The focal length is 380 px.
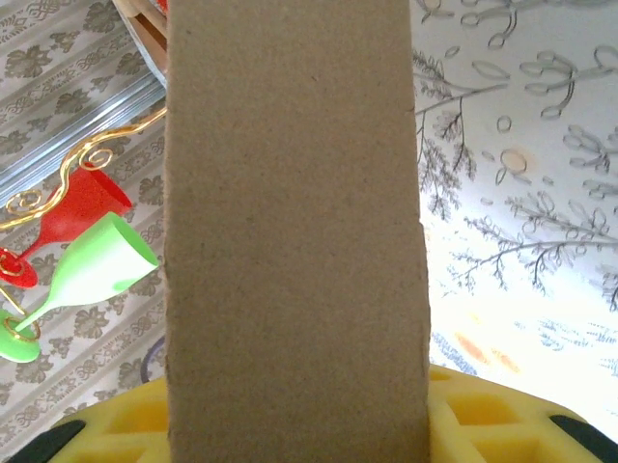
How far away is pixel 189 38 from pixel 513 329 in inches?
8.15

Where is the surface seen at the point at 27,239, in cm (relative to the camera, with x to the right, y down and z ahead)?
(-58.3, 1.7, 76.4)

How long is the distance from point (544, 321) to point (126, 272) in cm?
39.2

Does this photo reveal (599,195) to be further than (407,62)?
Yes

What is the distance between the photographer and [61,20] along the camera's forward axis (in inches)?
21.67

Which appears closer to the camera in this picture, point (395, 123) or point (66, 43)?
point (395, 123)

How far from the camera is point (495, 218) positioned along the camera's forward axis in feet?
0.48

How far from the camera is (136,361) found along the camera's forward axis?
0.78m

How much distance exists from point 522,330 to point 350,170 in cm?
17.5

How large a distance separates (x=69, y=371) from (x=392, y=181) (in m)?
0.91

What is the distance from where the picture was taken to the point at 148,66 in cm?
73.2

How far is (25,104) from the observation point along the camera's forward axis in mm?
638

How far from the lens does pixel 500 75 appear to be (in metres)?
0.10

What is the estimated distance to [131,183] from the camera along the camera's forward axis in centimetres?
80.4

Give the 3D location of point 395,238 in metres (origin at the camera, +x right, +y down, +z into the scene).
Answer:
(0.014, 0.001, 0.062)

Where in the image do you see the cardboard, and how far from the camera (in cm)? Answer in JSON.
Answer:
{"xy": [294, 222], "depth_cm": 6.1}

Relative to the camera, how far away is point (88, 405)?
76.0cm

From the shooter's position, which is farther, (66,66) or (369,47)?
(66,66)
